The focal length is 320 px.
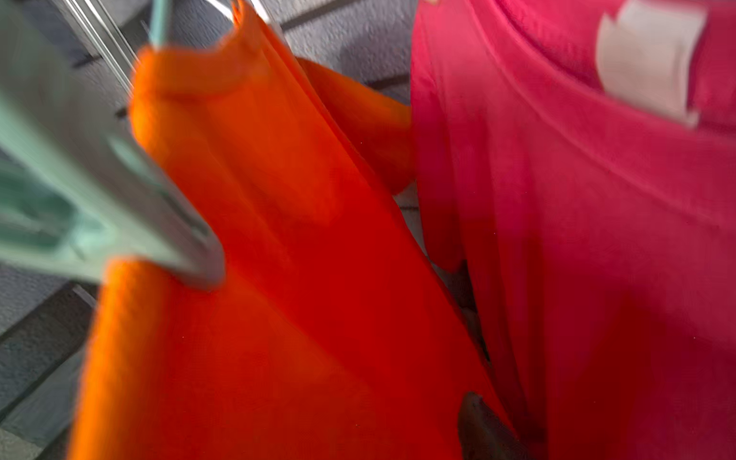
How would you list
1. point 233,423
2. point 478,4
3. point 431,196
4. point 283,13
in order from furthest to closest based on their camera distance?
point 283,13 > point 431,196 > point 478,4 > point 233,423

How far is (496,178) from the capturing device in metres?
0.208

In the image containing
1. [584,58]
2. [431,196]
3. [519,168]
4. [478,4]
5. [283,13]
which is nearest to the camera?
[584,58]

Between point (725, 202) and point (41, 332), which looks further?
point (41, 332)

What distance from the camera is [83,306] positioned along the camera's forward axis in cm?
52.6

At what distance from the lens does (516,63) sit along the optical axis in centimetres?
14.6

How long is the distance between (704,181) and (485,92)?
11.5cm

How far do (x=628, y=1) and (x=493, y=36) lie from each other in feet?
0.236

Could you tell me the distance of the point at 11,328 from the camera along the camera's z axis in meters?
0.453

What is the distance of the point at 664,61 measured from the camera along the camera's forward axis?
87 mm

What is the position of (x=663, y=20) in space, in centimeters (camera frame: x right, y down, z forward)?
(7.3, -4.9, 8.5)

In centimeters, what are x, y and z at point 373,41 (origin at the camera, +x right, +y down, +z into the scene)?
(0.6, -19.2, 35.2)

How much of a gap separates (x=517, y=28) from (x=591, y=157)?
6.0 centimetres

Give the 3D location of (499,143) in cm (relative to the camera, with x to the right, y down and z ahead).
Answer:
(7.6, -4.7, 19.2)

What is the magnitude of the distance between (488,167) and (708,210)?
138mm

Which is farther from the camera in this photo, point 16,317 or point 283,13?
point 16,317

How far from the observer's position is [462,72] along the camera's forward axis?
20.3 cm

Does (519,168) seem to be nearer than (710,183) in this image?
No

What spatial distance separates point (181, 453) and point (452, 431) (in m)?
0.065

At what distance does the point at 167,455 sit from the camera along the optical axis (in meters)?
0.062

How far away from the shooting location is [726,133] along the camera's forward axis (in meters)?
0.085

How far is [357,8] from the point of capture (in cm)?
33.9

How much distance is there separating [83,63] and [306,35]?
42.6 centimetres
